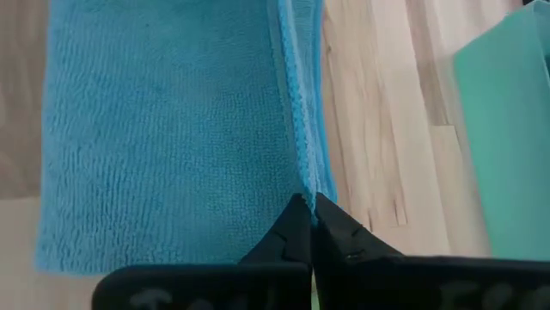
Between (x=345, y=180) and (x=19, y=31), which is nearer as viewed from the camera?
(x=19, y=31)

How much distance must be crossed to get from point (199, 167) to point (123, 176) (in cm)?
3.6

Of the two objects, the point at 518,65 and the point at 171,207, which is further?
the point at 518,65

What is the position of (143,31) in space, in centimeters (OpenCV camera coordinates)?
(-7.1, -6.7, 14.8)

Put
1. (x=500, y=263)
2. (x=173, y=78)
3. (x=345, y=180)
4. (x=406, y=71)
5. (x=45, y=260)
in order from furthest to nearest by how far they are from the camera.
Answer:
(x=406, y=71)
(x=345, y=180)
(x=173, y=78)
(x=45, y=260)
(x=500, y=263)

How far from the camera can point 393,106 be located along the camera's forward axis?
22.9cm

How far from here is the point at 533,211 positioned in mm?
222

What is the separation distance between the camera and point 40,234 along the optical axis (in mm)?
122

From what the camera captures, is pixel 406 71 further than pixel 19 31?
Yes

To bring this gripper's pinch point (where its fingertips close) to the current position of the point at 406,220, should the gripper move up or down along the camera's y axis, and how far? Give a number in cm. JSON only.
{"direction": "down", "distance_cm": 3.2}

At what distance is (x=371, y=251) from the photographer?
0.062 meters

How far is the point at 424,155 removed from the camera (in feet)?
0.774

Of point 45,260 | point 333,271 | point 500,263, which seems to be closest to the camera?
point 500,263

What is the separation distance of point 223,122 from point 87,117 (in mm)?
65

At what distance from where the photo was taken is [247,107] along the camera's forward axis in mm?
158

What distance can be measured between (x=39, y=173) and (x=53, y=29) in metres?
0.070

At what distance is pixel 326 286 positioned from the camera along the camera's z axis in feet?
0.242

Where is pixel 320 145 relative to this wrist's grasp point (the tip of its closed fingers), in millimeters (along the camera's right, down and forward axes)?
(19, -25, 79)

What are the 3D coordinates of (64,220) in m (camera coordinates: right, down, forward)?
(-0.095, 0.029, 0.124)

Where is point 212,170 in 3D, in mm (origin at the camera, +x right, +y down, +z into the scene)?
(-33, 8, 145)

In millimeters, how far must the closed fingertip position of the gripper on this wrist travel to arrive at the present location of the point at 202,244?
59

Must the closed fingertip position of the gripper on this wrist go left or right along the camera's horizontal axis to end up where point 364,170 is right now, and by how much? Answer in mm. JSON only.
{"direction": "right", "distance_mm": 55}

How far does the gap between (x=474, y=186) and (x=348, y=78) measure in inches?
6.41

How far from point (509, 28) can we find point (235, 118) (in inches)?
9.65

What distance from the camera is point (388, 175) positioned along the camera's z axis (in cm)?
21.5

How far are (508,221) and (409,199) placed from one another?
0.100 m

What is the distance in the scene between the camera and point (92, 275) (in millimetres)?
125
